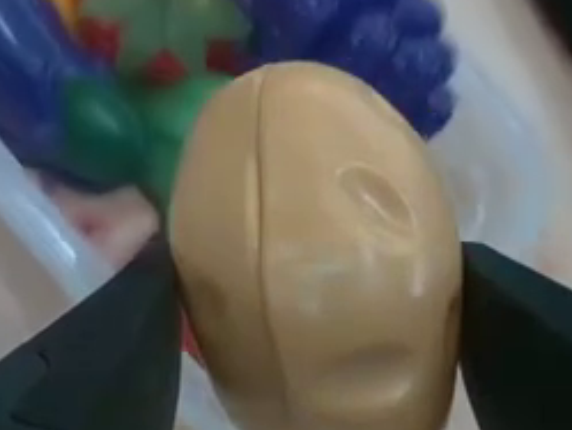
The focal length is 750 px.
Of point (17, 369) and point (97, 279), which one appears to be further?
point (97, 279)

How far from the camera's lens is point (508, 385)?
0.090 metres

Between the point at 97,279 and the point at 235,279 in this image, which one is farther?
the point at 97,279

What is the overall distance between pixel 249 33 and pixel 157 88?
0.027 metres

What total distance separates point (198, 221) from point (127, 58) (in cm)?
6.8

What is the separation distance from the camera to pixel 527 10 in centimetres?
30.9

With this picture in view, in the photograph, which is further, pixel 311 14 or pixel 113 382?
pixel 311 14

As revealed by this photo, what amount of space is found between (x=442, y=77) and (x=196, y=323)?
0.092 metres

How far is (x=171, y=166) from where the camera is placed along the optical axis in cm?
15.2

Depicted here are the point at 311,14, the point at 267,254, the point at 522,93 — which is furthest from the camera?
the point at 522,93

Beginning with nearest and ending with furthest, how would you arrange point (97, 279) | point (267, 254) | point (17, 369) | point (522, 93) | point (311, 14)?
1. point (17, 369)
2. point (267, 254)
3. point (97, 279)
4. point (311, 14)
5. point (522, 93)

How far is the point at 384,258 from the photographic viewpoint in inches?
3.56

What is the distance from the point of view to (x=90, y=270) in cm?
13.6

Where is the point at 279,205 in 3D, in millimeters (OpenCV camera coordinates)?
(-1, -1, 93)

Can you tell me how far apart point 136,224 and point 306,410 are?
0.071 metres

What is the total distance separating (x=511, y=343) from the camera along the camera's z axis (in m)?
0.089

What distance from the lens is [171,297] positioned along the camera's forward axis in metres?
0.093

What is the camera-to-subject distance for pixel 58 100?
0.467ft

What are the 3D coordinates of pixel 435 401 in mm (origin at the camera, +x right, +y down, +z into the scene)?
(18, 23, 97)

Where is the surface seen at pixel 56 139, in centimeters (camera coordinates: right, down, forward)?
(-4.5, -1.5, 14.4)

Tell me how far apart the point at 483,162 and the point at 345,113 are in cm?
11.7

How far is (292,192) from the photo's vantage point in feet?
0.306
